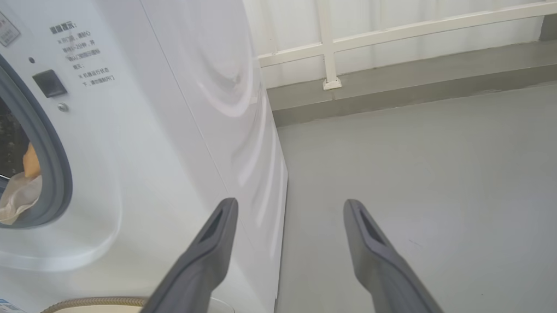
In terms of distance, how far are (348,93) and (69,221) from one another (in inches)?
37.13

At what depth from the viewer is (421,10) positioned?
100.1cm

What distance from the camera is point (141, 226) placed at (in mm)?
303

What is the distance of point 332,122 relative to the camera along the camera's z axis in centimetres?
104.4

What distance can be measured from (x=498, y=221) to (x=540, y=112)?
492mm

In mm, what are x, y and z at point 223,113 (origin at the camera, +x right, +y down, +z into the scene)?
(-72, -56, 361)

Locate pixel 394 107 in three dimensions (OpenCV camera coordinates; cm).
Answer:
(42.9, -17.8, 100.7)

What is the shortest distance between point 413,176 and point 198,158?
0.582 m

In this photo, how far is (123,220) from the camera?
0.986 ft

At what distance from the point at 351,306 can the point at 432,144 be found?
54.2 cm

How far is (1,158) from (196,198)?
46.0 cm

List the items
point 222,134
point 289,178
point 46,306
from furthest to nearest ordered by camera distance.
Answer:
point 289,178 > point 46,306 > point 222,134

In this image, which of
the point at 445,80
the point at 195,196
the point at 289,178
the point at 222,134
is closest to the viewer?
the point at 195,196

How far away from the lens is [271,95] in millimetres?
1215

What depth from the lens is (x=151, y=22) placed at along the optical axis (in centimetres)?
23.3

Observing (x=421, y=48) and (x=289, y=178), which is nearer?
(x=289, y=178)

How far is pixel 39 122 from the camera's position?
26.2 centimetres

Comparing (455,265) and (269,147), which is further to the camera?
(269,147)

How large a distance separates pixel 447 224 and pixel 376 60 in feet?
2.713

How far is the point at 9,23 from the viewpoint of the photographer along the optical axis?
0.215 meters

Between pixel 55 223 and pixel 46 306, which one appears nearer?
pixel 55 223

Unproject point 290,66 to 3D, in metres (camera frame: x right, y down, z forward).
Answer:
(0.051, -0.377, 1.182)

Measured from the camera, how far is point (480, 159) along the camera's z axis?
66.1 cm
